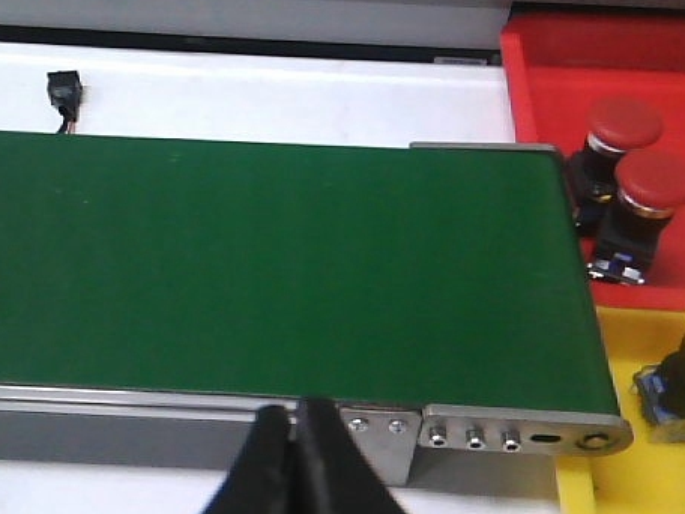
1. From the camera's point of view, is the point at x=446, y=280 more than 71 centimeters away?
No
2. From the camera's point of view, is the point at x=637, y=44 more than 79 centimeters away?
No
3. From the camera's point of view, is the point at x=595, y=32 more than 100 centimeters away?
No
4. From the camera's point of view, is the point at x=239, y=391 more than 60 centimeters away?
No
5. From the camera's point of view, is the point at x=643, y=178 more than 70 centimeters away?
No
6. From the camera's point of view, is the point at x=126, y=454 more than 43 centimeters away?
No
